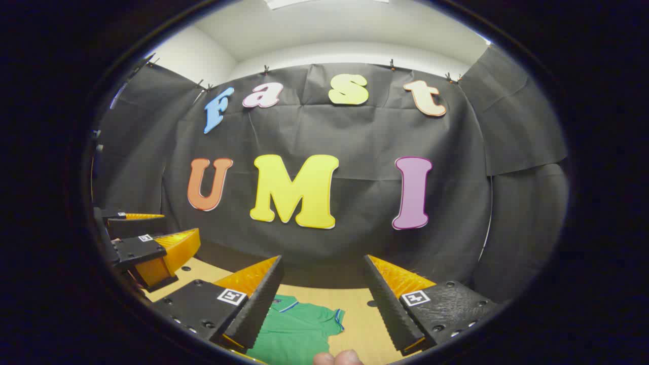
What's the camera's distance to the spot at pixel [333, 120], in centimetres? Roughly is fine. 65 cm
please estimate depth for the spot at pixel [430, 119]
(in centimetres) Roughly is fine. 57 cm
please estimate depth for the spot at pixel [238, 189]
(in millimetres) 614 mm
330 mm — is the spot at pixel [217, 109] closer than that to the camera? nope
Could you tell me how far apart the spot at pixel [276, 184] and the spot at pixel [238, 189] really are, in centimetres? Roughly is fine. 18 cm
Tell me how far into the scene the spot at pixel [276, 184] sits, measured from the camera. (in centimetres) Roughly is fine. 60 cm
